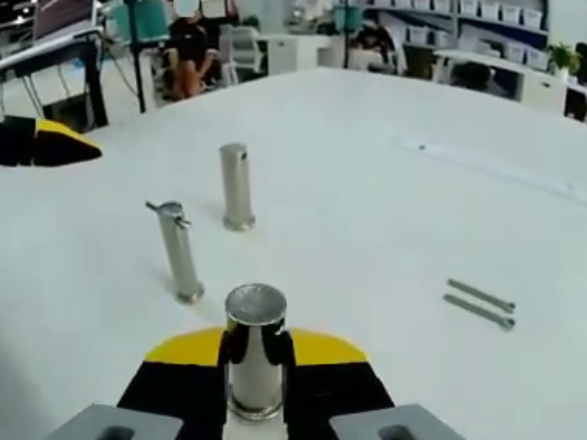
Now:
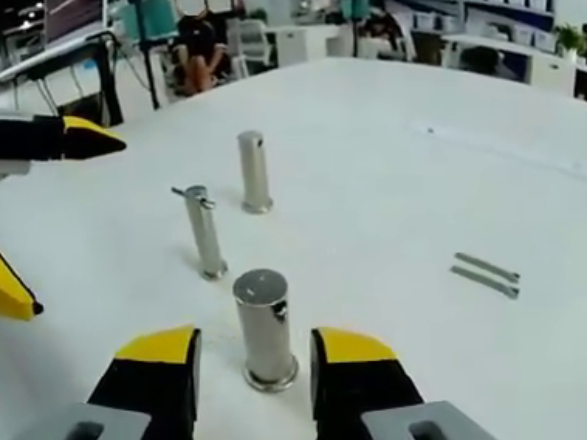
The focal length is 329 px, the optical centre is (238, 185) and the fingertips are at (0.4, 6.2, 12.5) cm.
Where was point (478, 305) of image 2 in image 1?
[471, 335]
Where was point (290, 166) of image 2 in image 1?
[275, 179]
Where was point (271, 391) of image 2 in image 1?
[257, 419]
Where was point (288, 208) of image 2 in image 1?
[272, 224]
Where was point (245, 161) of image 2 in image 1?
[227, 175]
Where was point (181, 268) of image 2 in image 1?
[156, 289]
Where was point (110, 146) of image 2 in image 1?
[84, 153]
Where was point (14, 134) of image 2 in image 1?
out of view
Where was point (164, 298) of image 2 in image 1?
[136, 321]
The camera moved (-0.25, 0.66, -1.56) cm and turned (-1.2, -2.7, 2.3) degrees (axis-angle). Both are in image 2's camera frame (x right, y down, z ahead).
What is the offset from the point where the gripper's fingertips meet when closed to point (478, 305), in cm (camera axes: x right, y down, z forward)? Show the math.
Match in image 1: (471, 335)
Lens distortion: too large to triangulate
Depth by eye ≈ 14.6 cm
Right of the camera ≈ 14.2 cm
Down from the camera ≈ 7.1 cm
Offset = (right, down, depth) - fingertips = (14.2, 7.1, 14.6) - (0.4, 6.2, 12.5) = (13.8, 0.9, 2.1) cm
Between the fingers? no
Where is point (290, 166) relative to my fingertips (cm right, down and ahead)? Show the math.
Match in image 1: (275, 179)
Lens distortion: small
With the camera's turn undone = (275, 179) rotated by (1.2, 2.7, -2.3) degrees = (290, 170)
Parallax in y = 170 - 166 = 4 px, too small to triangulate
Depth by eye ≈ 33.3 cm
Right of the camera = (x - centre x) * depth / focal length = (290 - 238) * 33.3 / 329 = 5.3 cm
Down from the camera = (y - centre y) * depth / focal length = (166 - 185) * 33.3 / 329 = -1.9 cm
Offset = (right, down, depth) - fingertips = (5.3, -1.9, 33.3) - (0.4, 6.2, 12.5) = (4.9, -8.1, 20.8) cm
Between the fingers? no
